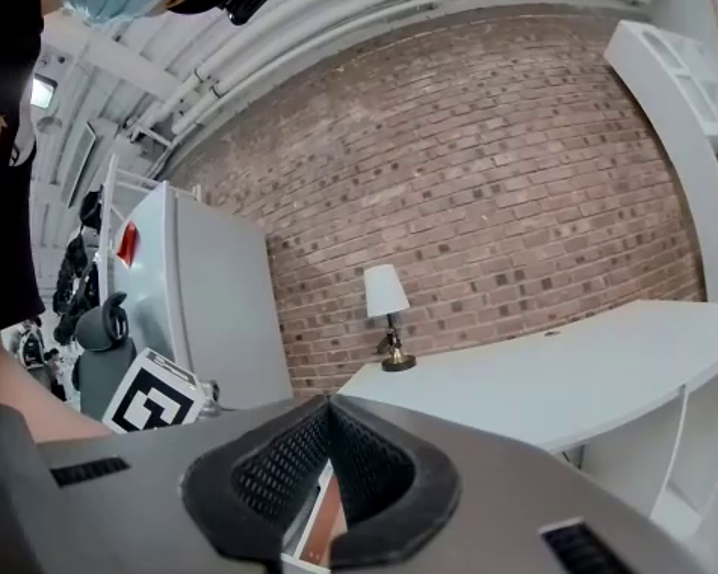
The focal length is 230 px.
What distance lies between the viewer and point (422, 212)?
94.3cm

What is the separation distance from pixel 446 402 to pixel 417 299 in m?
0.50

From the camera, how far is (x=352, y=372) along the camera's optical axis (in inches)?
40.16

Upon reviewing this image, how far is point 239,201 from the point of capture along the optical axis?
1.25 metres

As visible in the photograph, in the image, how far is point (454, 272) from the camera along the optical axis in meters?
0.91

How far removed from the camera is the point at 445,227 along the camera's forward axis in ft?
3.00

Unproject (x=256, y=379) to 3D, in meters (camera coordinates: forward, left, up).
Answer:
(0.825, 0.410, -0.385)

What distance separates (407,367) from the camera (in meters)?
0.81

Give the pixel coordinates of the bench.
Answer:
[569,366]

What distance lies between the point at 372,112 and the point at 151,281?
1.25 metres

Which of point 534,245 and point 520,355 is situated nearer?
point 520,355

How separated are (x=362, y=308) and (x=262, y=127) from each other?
1.34 m

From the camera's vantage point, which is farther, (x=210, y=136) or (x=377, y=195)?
(x=210, y=136)

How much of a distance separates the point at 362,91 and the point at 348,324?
4.134 ft

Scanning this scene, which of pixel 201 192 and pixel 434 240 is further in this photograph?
pixel 201 192

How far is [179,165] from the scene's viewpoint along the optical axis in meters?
1.52

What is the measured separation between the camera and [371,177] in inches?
39.67

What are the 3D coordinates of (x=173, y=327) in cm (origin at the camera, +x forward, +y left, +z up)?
(53.0, 54.2, -12.4)
